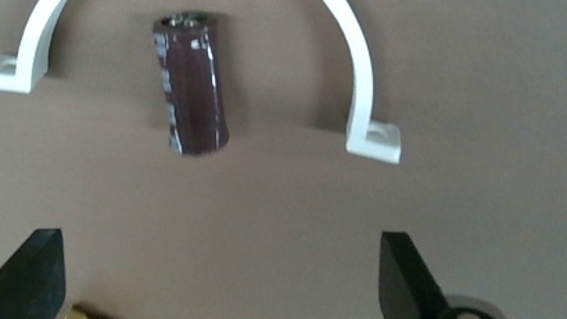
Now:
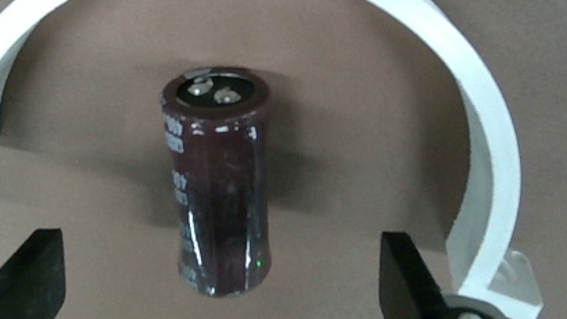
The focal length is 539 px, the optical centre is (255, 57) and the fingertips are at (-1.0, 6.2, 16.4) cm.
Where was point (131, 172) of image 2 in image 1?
[136, 90]
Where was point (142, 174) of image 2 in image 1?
[143, 90]
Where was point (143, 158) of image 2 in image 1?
[144, 80]
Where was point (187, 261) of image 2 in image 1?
[173, 133]
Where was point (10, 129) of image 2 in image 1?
[55, 65]
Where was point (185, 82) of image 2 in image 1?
[166, 19]
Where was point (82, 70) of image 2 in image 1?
[102, 20]
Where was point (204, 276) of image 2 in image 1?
[184, 142]
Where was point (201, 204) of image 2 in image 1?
[180, 93]
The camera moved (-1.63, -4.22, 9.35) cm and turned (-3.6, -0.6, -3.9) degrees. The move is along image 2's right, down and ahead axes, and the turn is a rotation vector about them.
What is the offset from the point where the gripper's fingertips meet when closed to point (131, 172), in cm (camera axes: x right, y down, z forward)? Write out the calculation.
In image 1: (136, 90)
Lens distortion: small
With the camera's turn undone = (136, 90) rotated by (3.6, 0.6, 3.9) degrees = (141, 48)
Disparity in y = 48 - 172 = -124 px
Pixels from centre = 48 - 57 = -9 px
Depth = (focal length · move down - pixels from centre · move ahead) / disparity = (539 · (-4.22) - (-9) · 9.35) / (-124) = (-2274.58 - (-84.15)) / (-124) = -2190.43 / (-124) = 17.7 cm
Right of the camera = (x - centre x) · depth / focal length = (131 - 255) · 17.7 / 539 = -4.1 cm
Down from the camera = (y - centre y) · depth / focal length = (172 - 57) · 17.7 / 539 = 3.8 cm
Offset = (right, down, depth) - fingertips = (-4.1, 3.8, 17.7) - (-1.0, 6.2, 16.4) = (-3.1, -2.4, 1.3) cm
Between the fingers? no
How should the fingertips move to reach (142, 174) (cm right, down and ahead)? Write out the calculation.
In image 1: (143, 90)
Lens distortion: small
With the camera's turn undone = (143, 90) rotated by (3.6, 0.6, 3.9) degrees = (148, 49)
Disparity in y = 49 - 174 = -125 px
Pixels from centre = 49 - 57 = -8 px
Depth = (focal length · move down - pixels from centre · move ahead) / disparity = (539 · (-4.22) - (-8) · 9.35) / (-125) = (-2274.58 - (-74.8)) / (-125) = -2199.78 / (-125) = 17.6 cm
Right of the camera = (x - centre x) · depth / focal length = (142 - 255) · 17.6 / 539 = -3.7 cm
Down from the camera = (y - centre y) · depth / focal length = (174 - 57) · 17.6 / 539 = 3.8 cm
Offset = (right, down, depth) - fingertips = (-3.7, 3.8, 17.6) - (-1.0, 6.2, 16.4) = (-2.7, -2.4, 1.2) cm
Between the fingers? no
